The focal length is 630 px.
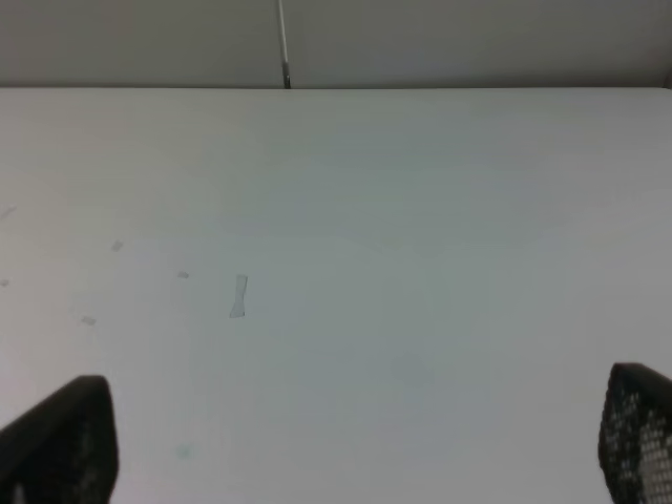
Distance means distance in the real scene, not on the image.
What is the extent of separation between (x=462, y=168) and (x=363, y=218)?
11.0cm

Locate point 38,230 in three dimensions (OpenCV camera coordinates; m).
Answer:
(-0.242, -0.022, 0.525)

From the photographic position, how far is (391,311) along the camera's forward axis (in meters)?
0.46

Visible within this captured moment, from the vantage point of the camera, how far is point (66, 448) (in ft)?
0.32

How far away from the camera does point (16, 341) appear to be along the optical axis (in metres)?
0.45

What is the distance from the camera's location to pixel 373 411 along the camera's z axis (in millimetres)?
400

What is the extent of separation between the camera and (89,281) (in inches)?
19.00

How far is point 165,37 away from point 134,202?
22.3cm

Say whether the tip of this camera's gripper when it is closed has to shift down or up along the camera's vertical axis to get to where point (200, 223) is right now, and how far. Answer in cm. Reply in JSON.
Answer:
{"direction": "up", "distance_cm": 5.9}

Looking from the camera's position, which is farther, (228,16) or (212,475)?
(228,16)

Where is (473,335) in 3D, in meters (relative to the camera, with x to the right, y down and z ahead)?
(0.097, 0.054, 0.439)

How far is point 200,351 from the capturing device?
0.44m

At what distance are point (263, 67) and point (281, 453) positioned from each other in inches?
17.89

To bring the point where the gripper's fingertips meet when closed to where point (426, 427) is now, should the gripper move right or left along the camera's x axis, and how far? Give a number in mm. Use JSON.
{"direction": "right", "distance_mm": 53}

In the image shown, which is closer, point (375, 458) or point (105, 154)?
point (375, 458)

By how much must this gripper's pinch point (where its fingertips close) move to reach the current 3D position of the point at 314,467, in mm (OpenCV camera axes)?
(-16, 94, 256)

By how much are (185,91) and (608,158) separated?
1.389 ft

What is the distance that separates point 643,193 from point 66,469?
53.7 cm

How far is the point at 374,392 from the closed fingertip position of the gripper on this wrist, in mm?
297

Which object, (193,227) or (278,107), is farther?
(278,107)

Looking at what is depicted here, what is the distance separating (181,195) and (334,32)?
0.25m

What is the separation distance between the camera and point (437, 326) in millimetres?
445

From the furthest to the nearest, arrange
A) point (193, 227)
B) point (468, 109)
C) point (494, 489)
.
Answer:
point (468, 109) > point (193, 227) > point (494, 489)

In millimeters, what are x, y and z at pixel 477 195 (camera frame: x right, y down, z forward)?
(123, -52, 540)

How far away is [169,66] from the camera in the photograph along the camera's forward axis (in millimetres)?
697

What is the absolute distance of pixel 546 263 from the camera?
485mm

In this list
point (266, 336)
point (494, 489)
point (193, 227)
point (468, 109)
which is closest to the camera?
point (494, 489)
